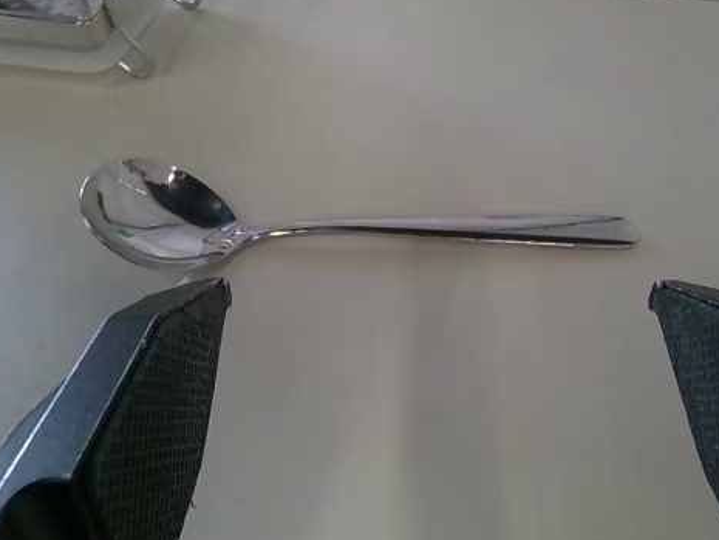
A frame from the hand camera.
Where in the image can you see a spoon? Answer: x=328, y=223
